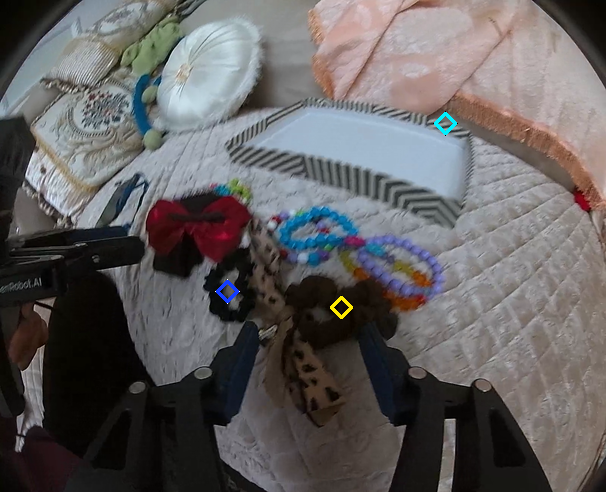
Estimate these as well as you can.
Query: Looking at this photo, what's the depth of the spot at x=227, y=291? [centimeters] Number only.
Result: 18.9
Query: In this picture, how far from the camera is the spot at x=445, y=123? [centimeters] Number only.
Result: 27.6
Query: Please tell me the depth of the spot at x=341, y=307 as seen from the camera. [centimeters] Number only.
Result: 14.3
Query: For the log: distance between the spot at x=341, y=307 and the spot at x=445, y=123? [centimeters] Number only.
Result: 35.8
